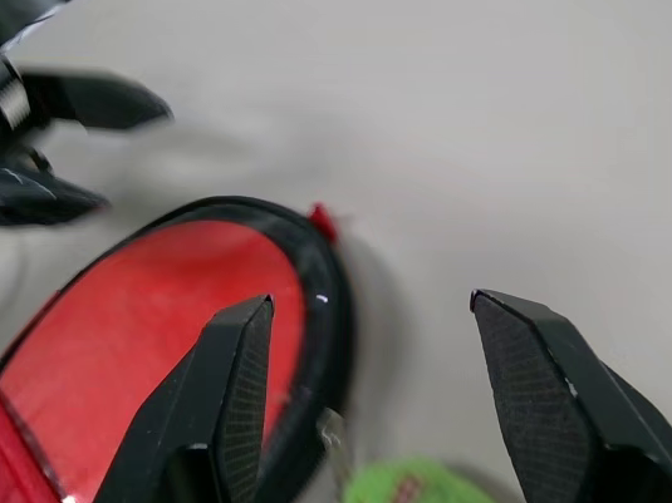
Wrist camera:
Prompt: Give me the depth of the tag seen at (324, 222).
Response: 9.9 inches

Prompt: Camera-to-surface at (299, 217) range?
Response: 9.6 inches

Prompt: distance from camera to the surface at (263, 228)?
Response: 9.4 inches

Prompt: please estimate depth for the surface at (4, 338)
Response: 11.7 inches

